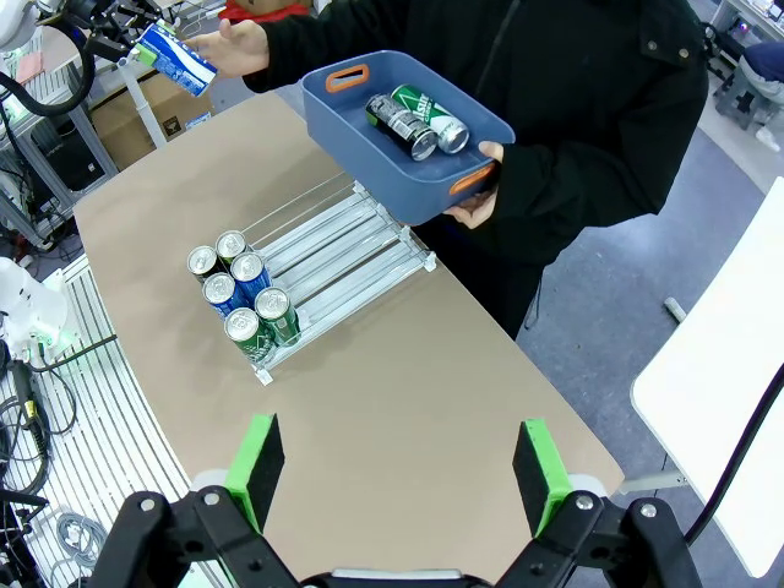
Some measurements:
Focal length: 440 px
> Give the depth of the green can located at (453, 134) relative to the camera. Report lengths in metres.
0.59 m.
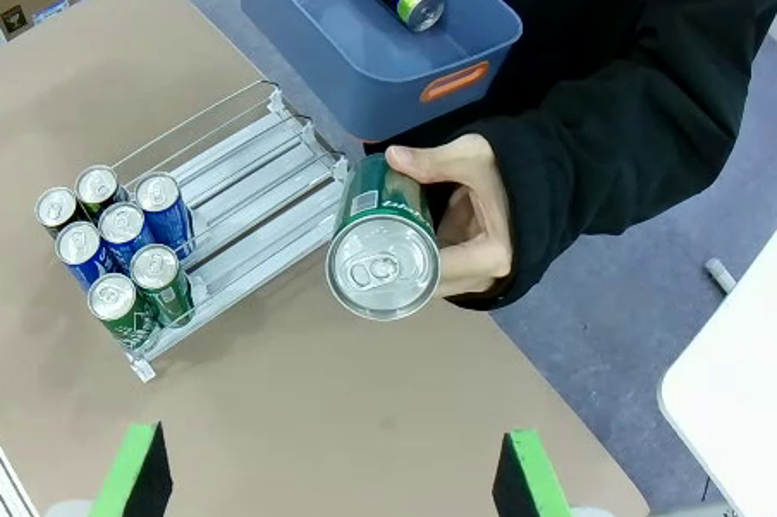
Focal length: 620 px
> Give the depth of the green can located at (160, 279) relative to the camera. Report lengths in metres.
0.62 m.
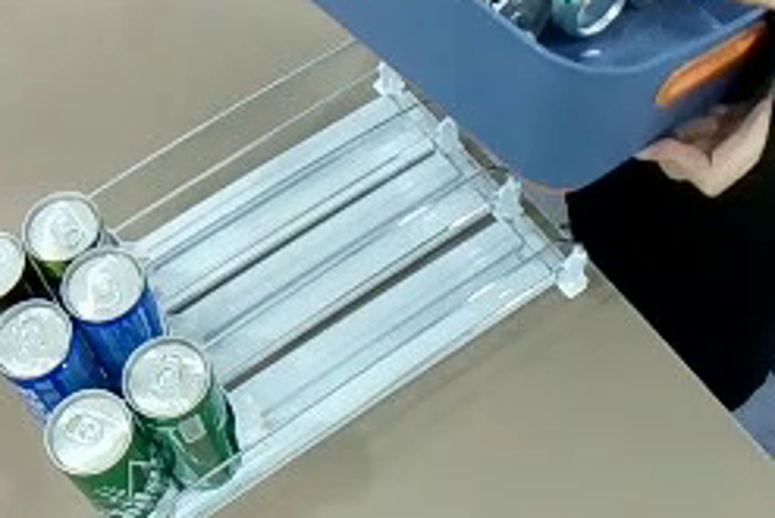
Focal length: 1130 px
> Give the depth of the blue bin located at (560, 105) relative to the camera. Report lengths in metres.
0.52 m.
